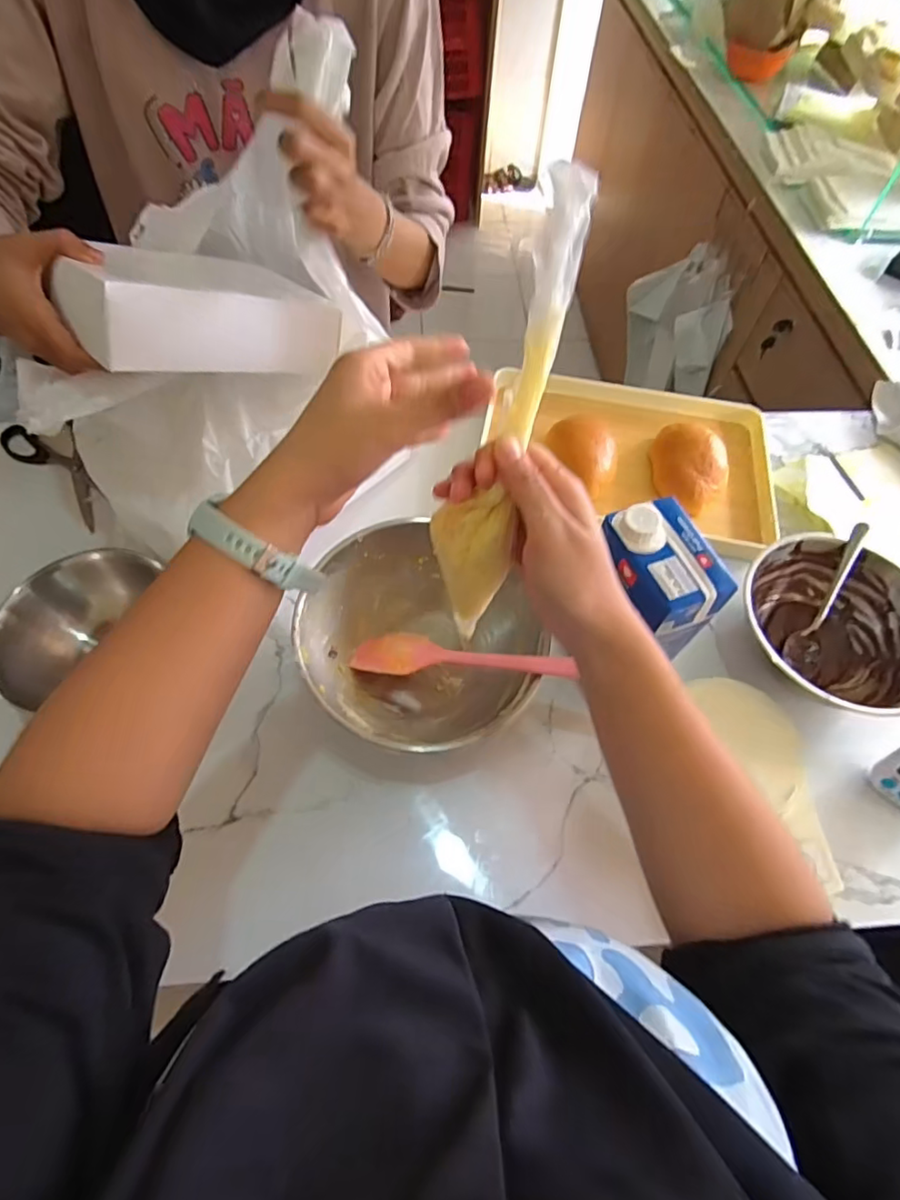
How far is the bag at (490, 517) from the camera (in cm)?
33.7
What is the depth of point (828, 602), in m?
0.570
